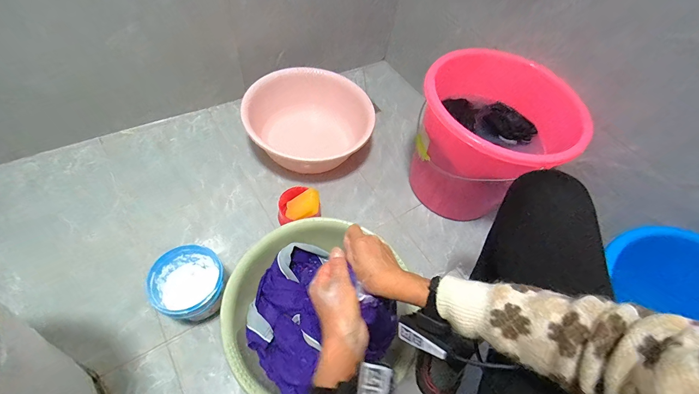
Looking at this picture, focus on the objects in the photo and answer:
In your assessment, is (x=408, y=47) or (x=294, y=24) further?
(x=408, y=47)

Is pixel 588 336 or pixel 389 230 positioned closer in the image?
pixel 588 336

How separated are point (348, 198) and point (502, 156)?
0.412 m

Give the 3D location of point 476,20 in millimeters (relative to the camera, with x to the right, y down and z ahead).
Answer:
(368, -511, 909)

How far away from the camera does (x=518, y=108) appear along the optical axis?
2.676 feet

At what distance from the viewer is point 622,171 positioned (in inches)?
28.02

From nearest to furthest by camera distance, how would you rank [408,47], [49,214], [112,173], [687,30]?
[687,30], [49,214], [112,173], [408,47]

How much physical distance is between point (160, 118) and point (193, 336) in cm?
60.8

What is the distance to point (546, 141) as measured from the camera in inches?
29.88

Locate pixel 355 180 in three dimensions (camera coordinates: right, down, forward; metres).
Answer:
(0.017, -0.047, 0.911)

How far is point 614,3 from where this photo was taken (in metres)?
0.668

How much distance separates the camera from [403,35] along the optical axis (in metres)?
1.086

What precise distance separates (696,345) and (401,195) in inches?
27.53

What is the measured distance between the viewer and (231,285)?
0.566 m

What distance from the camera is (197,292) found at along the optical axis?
0.666 m

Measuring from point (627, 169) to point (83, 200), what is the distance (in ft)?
4.188

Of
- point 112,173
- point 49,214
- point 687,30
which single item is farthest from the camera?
point 112,173

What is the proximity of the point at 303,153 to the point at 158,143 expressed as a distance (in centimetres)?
40.8

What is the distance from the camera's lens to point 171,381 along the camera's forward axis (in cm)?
59.1

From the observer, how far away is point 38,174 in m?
0.775

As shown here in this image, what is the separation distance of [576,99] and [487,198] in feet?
0.963

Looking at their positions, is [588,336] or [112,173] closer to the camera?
[588,336]

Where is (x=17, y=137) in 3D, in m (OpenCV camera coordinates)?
(-0.801, -0.144, 0.755)
